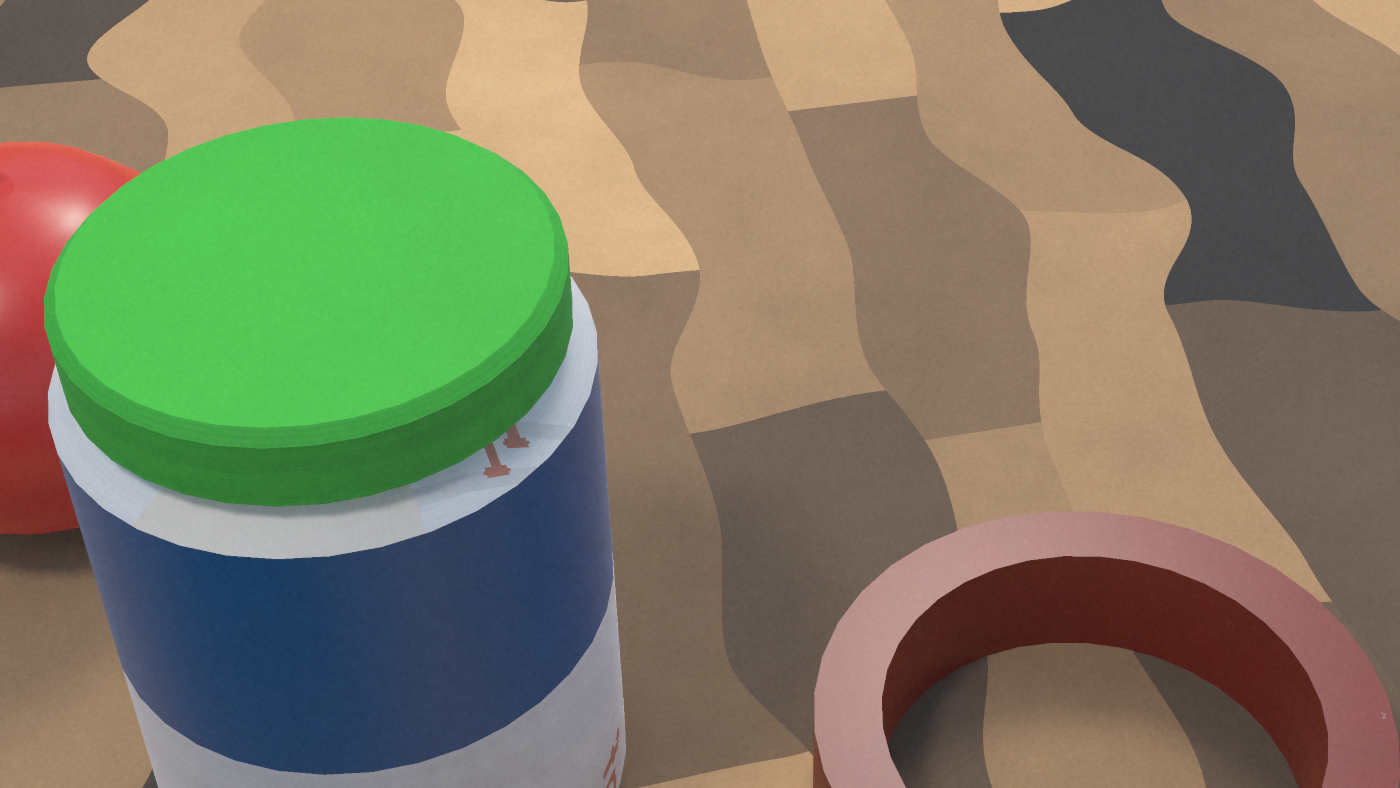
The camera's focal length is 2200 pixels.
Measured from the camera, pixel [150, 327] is 12.3 inches away.
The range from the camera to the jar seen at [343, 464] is 11.8 inches.
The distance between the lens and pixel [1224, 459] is 18.1 inches.
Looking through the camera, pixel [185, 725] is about 13.5 inches away.
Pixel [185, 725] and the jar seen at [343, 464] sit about 2.6 inches from each other.
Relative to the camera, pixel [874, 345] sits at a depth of 19.3 inches.
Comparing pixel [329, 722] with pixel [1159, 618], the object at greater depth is pixel [1159, 618].
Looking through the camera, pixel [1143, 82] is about 22.2 inches away.
